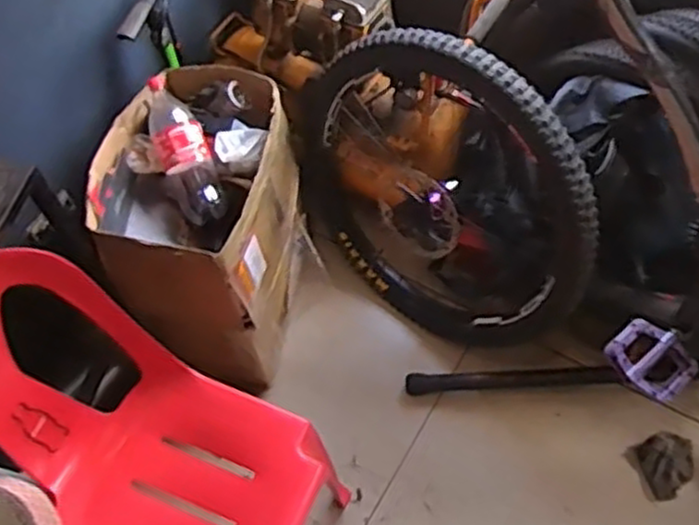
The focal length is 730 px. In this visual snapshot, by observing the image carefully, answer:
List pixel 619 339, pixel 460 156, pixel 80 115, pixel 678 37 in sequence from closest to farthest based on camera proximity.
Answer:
pixel 619 339 → pixel 678 37 → pixel 80 115 → pixel 460 156

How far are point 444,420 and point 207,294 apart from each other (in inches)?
23.36

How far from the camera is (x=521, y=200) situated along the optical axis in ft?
4.709

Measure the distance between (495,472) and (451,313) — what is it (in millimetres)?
361

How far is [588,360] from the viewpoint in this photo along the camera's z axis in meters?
1.686

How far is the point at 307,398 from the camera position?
5.287 feet

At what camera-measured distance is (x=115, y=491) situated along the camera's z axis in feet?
3.698

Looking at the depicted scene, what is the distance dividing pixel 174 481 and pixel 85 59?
80.6 centimetres

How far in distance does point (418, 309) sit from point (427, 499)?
16.76 inches

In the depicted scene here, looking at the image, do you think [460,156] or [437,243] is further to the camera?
[460,156]

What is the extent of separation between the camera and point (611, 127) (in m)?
1.259

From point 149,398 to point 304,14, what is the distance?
2.755 feet

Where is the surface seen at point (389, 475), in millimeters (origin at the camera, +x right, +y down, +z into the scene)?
(83, 443, 1525)

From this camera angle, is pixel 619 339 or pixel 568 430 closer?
pixel 619 339

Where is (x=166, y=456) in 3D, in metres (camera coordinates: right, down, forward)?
(-0.286, 0.303, 1.148)

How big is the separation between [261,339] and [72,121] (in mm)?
562

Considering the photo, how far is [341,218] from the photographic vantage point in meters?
1.709

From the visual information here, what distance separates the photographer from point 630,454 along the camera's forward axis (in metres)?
1.511

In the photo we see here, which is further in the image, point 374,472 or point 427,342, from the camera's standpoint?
point 427,342

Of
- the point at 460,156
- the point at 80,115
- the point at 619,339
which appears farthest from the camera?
the point at 460,156

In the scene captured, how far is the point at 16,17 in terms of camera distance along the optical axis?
1.242m

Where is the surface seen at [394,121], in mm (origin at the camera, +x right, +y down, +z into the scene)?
(97, -302, 1572)

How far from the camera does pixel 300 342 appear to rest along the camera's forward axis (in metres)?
1.661
